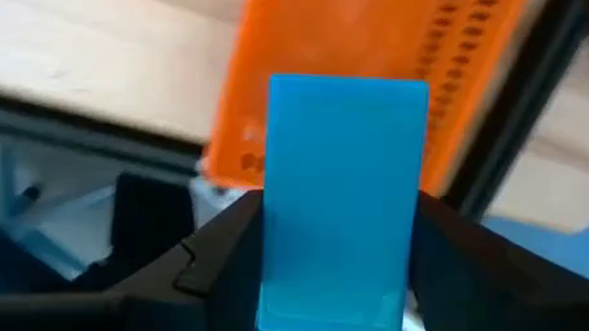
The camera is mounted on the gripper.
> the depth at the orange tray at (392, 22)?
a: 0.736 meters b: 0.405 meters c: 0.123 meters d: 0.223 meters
d
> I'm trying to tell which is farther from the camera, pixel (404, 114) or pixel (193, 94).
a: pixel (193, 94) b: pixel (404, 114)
a
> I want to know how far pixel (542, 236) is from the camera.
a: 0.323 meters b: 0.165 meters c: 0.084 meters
a
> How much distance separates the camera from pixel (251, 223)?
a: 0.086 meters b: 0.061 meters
a
